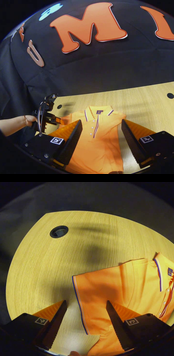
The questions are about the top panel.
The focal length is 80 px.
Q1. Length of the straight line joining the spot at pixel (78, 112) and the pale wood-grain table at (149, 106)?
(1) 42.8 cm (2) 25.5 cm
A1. (1)

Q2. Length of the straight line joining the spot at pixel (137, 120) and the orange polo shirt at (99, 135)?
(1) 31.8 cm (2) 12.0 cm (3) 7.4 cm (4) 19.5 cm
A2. (4)

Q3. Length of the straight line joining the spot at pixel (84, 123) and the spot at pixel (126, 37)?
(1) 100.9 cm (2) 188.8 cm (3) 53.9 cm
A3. (3)

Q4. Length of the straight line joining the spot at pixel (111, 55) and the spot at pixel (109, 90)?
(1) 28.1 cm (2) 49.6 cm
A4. (1)

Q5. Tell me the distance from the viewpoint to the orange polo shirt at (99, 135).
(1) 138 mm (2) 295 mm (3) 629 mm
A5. (2)

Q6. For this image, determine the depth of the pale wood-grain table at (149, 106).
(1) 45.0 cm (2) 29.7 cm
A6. (2)

